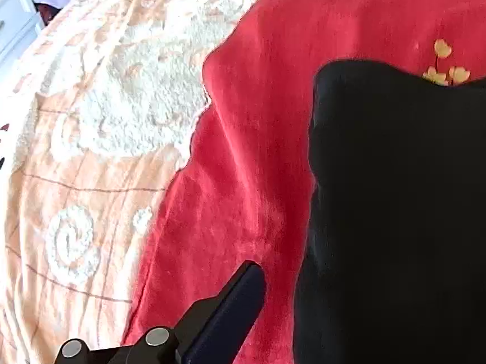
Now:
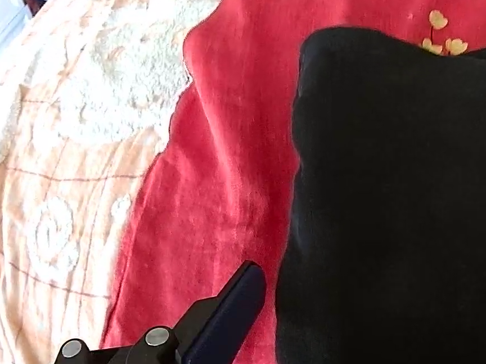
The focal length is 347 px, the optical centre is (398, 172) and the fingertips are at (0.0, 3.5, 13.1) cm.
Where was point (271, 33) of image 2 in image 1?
[287, 61]
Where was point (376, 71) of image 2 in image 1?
[385, 102]
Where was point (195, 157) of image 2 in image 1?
[216, 175]
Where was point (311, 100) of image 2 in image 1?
[325, 128]
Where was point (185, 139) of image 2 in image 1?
[205, 157]
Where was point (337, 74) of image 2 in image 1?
[349, 104]
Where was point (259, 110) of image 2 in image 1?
[276, 134]
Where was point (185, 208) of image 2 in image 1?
[207, 222]
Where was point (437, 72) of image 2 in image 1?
[442, 102]
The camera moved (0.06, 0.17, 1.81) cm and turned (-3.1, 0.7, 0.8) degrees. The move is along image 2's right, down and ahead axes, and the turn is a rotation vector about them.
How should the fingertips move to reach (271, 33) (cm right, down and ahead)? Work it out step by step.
In image 1: (287, 61)
Lens distortion: too large to triangulate
Estimated depth ≈ 21.2 cm
Right of the camera ≈ -8.6 cm
Down from the camera ≈ -9.5 cm
Offset = (right, down, depth) - fingertips = (-8.6, -9.5, 21.2) - (0.0, 3.5, 13.1) = (-8.6, -13.0, 8.1) cm
Between the fingers? no
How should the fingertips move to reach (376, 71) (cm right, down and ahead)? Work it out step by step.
In image 1: (385, 102)
Lens distortion: too large to triangulate
Estimated depth ≈ 16.3 cm
Right of the camera ≈ -1.0 cm
Down from the camera ≈ -4.9 cm
Offset = (right, down, depth) - fingertips = (-1.0, -4.9, 16.3) - (0.0, 3.5, 13.1) = (-1.0, -8.4, 3.2) cm
Between the fingers? no
